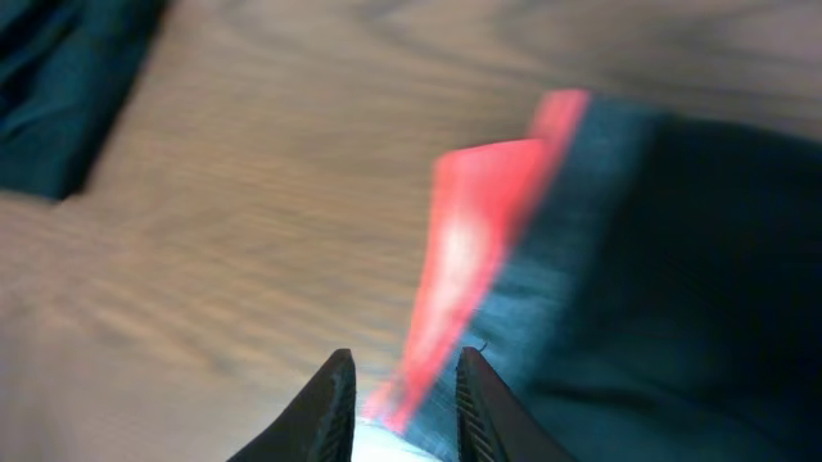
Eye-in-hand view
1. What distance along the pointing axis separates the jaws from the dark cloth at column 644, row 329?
91 mm
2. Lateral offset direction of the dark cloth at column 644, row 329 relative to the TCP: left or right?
right
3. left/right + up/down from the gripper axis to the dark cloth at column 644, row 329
114 mm to the right; 56 mm down
